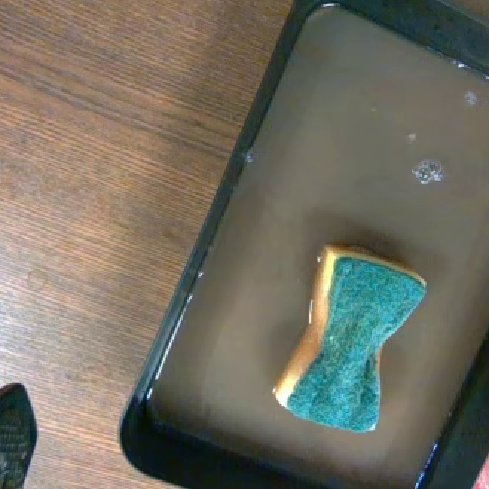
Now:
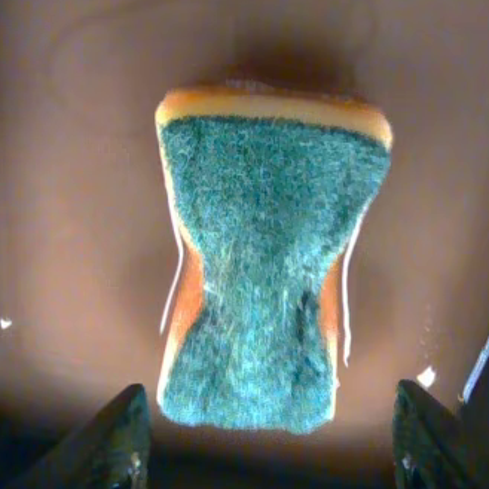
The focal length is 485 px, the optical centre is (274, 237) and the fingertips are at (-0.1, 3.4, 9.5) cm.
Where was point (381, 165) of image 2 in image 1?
[422, 292]
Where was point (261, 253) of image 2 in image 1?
[368, 322]
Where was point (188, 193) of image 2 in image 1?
[340, 290]
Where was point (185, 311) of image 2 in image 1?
[310, 351]
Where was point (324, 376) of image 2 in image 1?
[377, 398]
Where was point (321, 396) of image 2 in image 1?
[374, 409]
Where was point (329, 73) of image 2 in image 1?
[395, 251]
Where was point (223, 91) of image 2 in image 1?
[354, 250]
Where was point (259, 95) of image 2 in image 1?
[370, 255]
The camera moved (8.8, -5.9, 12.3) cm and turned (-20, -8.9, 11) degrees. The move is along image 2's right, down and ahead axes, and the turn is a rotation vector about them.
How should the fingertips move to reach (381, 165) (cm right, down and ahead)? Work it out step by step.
Match in image 1: (422, 292)
Lens distortion: small
Corrected for the turn = (422, 292) rotated by (20, 8.9, -11) degrees = (508, 78)
Parallax in x = 508 - 381 = 127 px
Pixels from centre = 508 - 274 = 234 px
Depth = (focal length * move right - pixels from centre * move ahead) / parallax = (485 * 8.8 - 234 * 12.3) / 127 = (4268 - 2878.2) / 127 = 1389.8 / 127 = 10.9 cm
Right of the camera = (x - centre x) * depth / focal length = (381 - 274) * 10.9 / 485 = 2.4 cm
Down from the camera = (y - centre y) * depth / focal length = (165 - 237) * 10.9 / 485 = -1.6 cm
From the fingertips = (right, down, depth) - fingertips = (2.4, -1.6, 10.9) - (-0.1, 3.4, 9.5) = (2.5, -5.0, 1.4) cm
Between the fingers? no
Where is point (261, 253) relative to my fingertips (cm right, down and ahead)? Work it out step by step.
Match in image 1: (368, 322)
Lens distortion: small
Corrected for the turn = (368, 322) rotated by (20, 8.9, -11) degrees = (449, 123)
Parallax in x = 449 - 261 = 188 px
Pixels from centre = 449 - 274 = 175 px
Depth = (focal length * move right - pixels from centre * move ahead) / parallax = (485 * 8.8 - 175 * 12.3) / 188 = (4268 - 2152.5) / 188 = 2115.5 / 188 = 11.3 cm
Right of the camera = (x - centre x) * depth / focal length = (261 - 274) * 11.3 / 485 = -0.3 cm
Down from the camera = (y - centre y) * depth / focal length = (253 - 237) * 11.3 / 485 = 0.4 cm
From the fingertips = (right, down, depth) - fingertips = (-0.3, 0.4, 11.3) - (-0.1, 3.4, 9.5) = (-0.2, -3.0, 1.8) cm
Between the fingers? no
